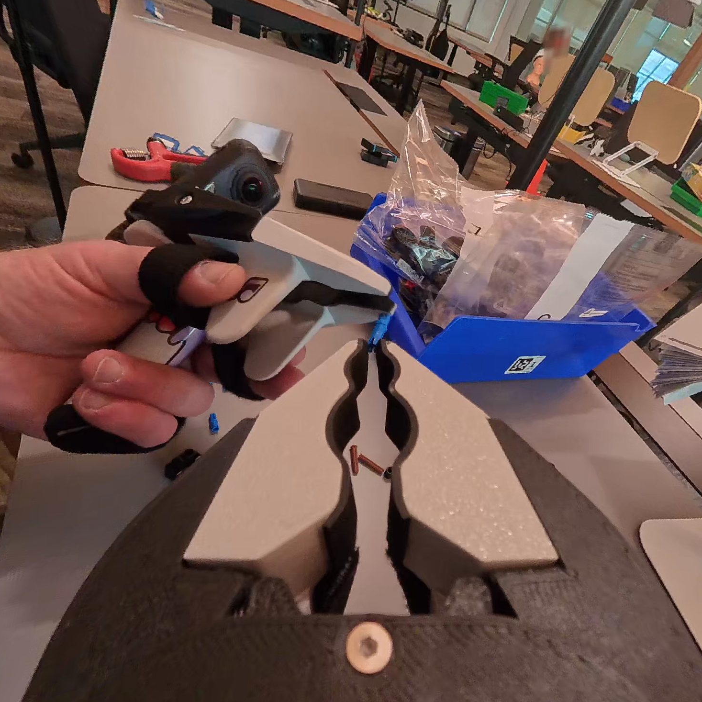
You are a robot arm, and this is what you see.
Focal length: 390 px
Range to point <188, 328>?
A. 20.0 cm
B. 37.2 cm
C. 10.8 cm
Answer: A
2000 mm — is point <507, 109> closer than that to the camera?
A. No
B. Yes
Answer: A
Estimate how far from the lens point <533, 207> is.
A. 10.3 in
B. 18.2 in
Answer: B
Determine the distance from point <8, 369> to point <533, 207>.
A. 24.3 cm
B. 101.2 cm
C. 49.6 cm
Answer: C
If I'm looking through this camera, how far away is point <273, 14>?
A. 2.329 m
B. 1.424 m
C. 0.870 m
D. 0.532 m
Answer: B
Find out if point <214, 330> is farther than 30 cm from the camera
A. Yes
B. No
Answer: B
